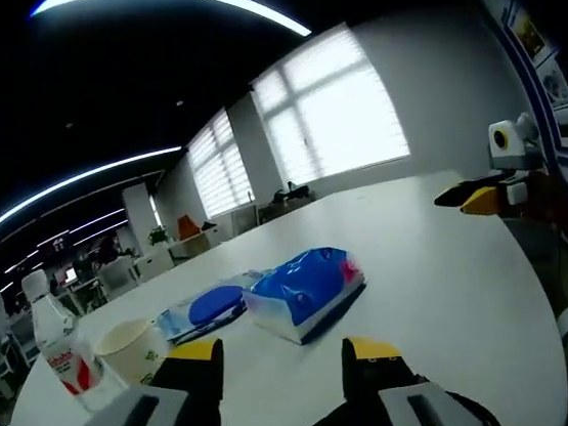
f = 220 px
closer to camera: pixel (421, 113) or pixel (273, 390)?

pixel (273, 390)

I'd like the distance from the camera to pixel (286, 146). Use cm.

336

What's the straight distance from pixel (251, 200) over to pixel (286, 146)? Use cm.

134

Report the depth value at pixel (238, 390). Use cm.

15

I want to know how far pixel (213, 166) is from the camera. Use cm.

473

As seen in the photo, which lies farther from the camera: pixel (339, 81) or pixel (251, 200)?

pixel (251, 200)

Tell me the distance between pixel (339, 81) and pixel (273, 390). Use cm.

309

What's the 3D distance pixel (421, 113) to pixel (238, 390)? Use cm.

270

